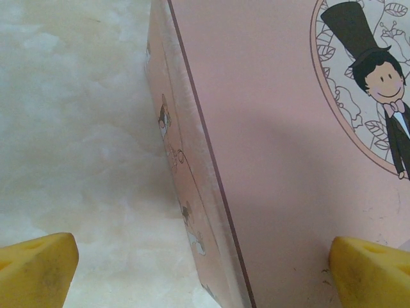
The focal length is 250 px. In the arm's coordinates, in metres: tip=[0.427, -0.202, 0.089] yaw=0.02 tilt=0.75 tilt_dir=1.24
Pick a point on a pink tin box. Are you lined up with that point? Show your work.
Pink tin box: at (288, 161)
Spot straight below the gripper: (202, 248)
Offset right in the picture ≈ 0.028 m
Offset up in the picture ≈ 0.031 m
Picture right, in the arm's axes = (cos(yaw), sin(yaw)) = (cos(0.02), sin(0.02)) = (1.000, 0.020)
Picture up, in the arm's axes = (-sin(yaw), cos(yaw)) = (-0.020, 1.000)
Move = offset right × picture right + offset up × picture up = 0.028 × (1.000, 0.020) + 0.031 × (-0.020, 1.000) = (0.027, 0.032) m
New position = tip + move = (0.427, -0.202) + (0.027, 0.032) = (0.454, -0.170) m
Distance to move = √(0.027² + 0.032²) = 0.042 m
Lined up (within 0.02 m)? 0.042 ≥ 0.02, so no
